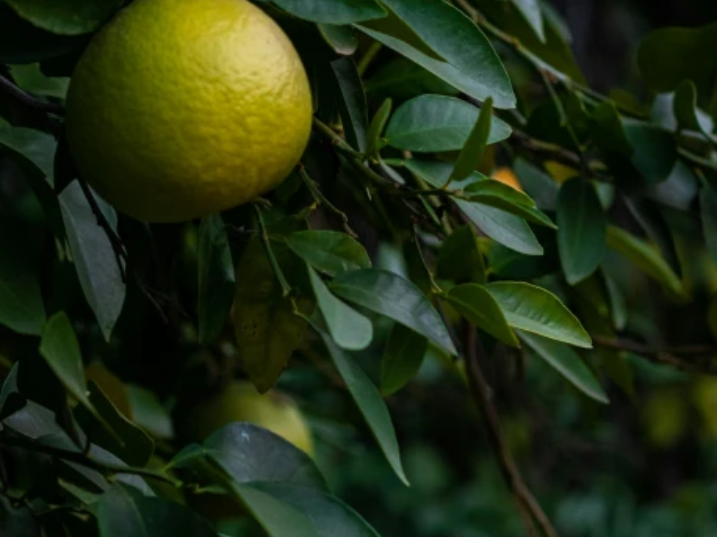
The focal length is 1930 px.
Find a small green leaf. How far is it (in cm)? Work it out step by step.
Pixel: (367, 406)
Opposite edges: (326, 337), (404, 484)
Apparent span = √((404 − 326)² + (484 − 337)²) = 166 px
Actual span ≈ 5.6 cm
Depth = focal length × actual span / apparent span = 1930 × 5.6 / 166 = 65.1 cm
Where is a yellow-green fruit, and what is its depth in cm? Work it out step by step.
Pixel: (187, 107)
Opposite edges: (74, 157), (296, 57)
Apparent span = √((296 − 74)² + (157 − 57)²) = 243 px
Actual span ≈ 7.8 cm
Depth = focal length × actual span / apparent span = 1930 × 7.8 / 243 = 62.0 cm
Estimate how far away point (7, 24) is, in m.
0.639
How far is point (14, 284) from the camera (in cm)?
61.4
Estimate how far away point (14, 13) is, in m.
0.637
